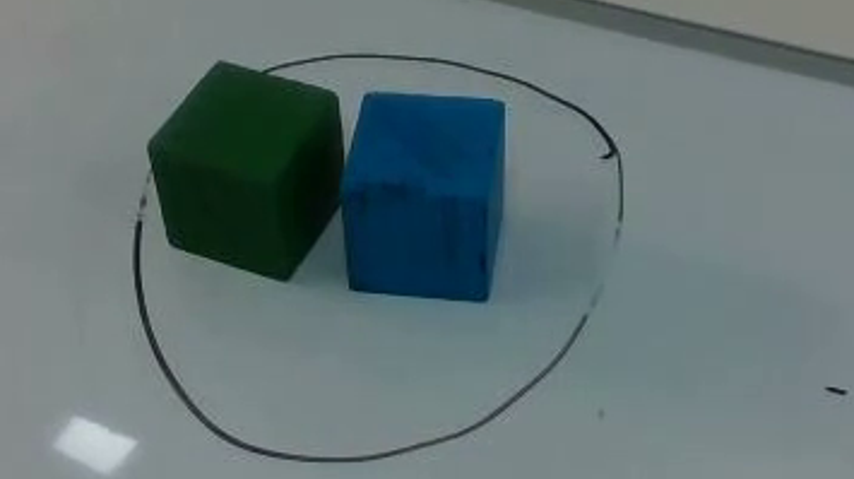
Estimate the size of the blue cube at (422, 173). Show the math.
Physical span: about 6.7 cm
Endpoints: (415, 294), (428, 97)
Span in the image = sqrt((428 - 415)^2 + (294 - 97)^2) = 197 px
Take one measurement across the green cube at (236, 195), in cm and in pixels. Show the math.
Physical span: about 6.6 cm
Endpoints: (217, 261), (271, 79)
Span in the image = sqrt((271 - 217)^2 + (261 - 79)^2) = 190 px
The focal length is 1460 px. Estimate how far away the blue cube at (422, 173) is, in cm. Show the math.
Distance = focal length * physical span / span in the image = 1460 * 6.7 / 197 = 49.7 cm
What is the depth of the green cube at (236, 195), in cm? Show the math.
Distance = focal length * physical span / span in the image = 1460 * 6.6 / 190 = 50.7 cm
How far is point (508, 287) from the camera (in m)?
0.513
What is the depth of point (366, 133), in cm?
48.9
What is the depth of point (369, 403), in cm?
48.1
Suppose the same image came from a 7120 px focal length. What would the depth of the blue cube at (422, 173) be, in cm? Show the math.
Distance = focal length * physical span / span in the image = 7120 * 6.7 / 197 = 242.2 cm
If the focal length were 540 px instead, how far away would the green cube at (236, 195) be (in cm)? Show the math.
Distance = focal length * physical span / span in the image = 540 * 6.6 / 190 = 18.8 cm
